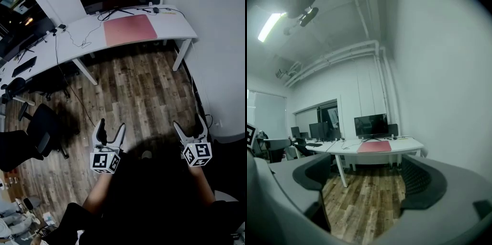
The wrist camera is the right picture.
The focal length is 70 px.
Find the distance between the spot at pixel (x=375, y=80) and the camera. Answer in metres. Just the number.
1.538
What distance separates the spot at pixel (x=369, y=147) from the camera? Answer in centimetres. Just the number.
102.1
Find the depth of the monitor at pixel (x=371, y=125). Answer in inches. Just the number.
53.0
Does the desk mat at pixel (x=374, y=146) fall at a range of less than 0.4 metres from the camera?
No
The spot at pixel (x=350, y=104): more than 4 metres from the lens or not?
No
